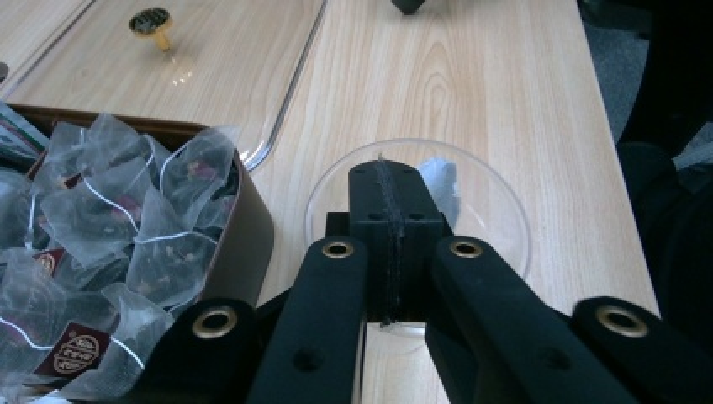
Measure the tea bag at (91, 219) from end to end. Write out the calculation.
Actual size ≈ 4.3 cm
Endpoints: (54, 236), (142, 197)
Size in the image = √((142 - 54)² + (236 - 197)²) = 96 px
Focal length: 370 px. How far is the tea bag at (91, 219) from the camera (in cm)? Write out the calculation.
Distance from the camera = focal length × actual size / size in the image = 370 × 4.3 / 96 = 16.6 cm
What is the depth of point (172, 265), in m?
0.152
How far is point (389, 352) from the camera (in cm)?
18.4
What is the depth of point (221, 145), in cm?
17.7
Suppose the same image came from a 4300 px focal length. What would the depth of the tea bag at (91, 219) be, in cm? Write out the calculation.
Distance from the camera = focal length × actual size / size in the image = 4300 × 4.3 / 96 = 192.6 cm
